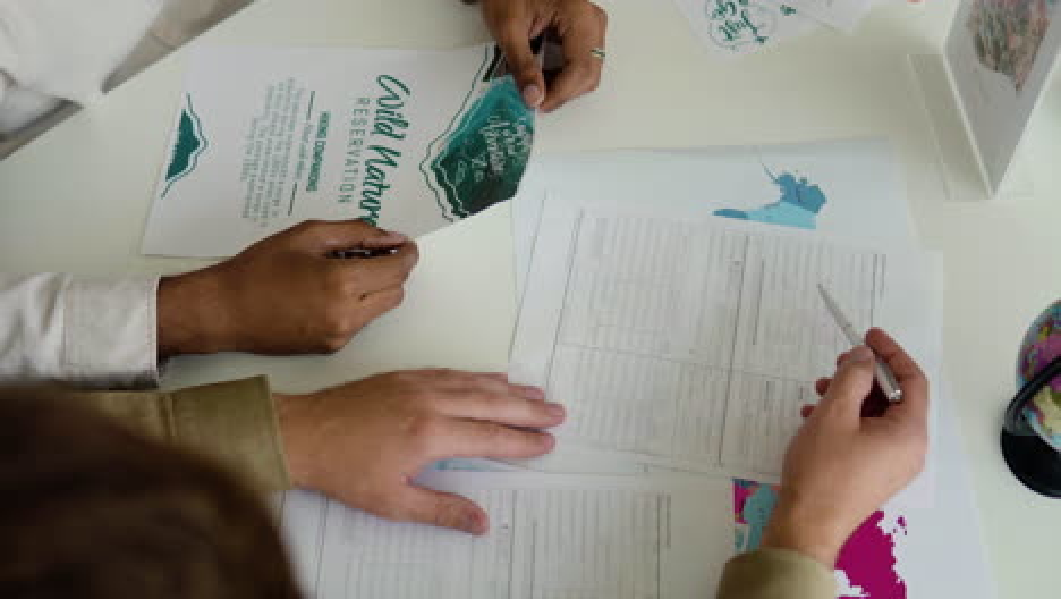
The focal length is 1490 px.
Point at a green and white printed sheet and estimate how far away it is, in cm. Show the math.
Position in the image: (334, 141)
Edge pixels: (162, 173), (533, 114)
Apparent span = sqrt((533 - 162)**2 + (173 - 114)**2) = 376 px
Actual span ~ 27.8 cm
Depth = focal length * actual span / apparent span = 1490 * 27.8 / 376 = 110.2 cm
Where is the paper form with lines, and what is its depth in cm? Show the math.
Position in the image: (697, 332)
Edge pixels: (515, 350), (928, 314)
Apparent span = sqrt((928 - 515)**2 + (350 - 314)**2) = 415 px
Actual span ~ 28.1 cm
Depth = focal length * actual span / apparent span = 1490 * 28.1 / 415 = 100.9 cm
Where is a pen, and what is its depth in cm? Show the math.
Position in the image: (855, 339)
Edge pixels: (819, 284), (901, 400)
Apparent span = sqrt((901 - 819)**2 + (400 - 284)**2) = 142 px
Actual span ~ 8.9 cm
Depth = focal length * actual span / apparent span = 1490 * 8.9 / 142 = 93.4 cm
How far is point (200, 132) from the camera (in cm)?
111.1
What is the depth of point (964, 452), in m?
0.96
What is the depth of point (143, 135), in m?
1.11
